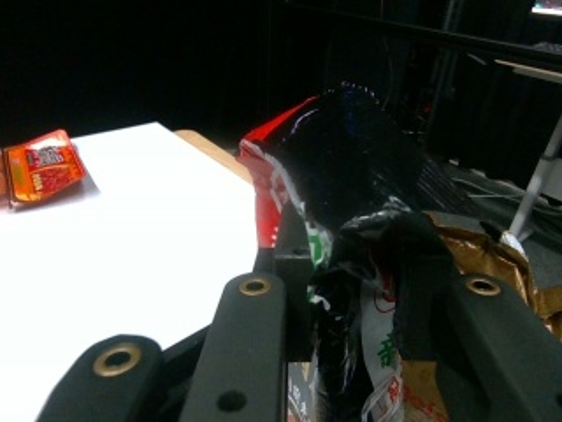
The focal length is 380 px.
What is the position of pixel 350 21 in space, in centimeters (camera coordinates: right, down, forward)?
(21.7, -58.6, 116.6)

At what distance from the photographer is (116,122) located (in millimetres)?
1355

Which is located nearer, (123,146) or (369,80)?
(123,146)

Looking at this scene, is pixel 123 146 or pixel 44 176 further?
pixel 123 146

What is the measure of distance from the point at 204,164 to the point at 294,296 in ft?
1.790

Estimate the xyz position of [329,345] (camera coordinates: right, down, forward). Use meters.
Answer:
(0.010, 0.028, 0.080)

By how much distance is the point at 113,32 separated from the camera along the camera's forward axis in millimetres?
1222

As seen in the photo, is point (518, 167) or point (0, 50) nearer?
point (0, 50)

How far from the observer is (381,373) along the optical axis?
0.276 feet

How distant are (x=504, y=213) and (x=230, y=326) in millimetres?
1940

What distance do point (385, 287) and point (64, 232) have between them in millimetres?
448

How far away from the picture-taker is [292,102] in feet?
5.388

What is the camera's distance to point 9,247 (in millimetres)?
419

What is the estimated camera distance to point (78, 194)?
0.513 meters

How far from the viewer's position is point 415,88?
5.862 feet

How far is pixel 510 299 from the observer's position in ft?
0.209

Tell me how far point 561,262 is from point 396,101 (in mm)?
927
